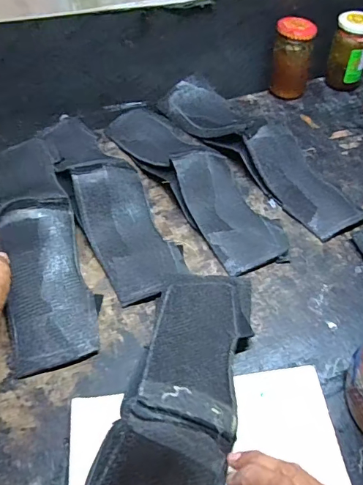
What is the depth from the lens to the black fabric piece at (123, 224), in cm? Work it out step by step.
Opposite edges: (64, 118), (159, 294)
Physical span parallel to the image plane ~ 25.0 cm
Apparent span = sqrt((159 - 64)**2 + (294 - 118)**2) = 200 px
Focal length ~ 420 px
Depth = focal length * physical span / apparent span = 420 * 25.0 / 200 = 52.5 cm
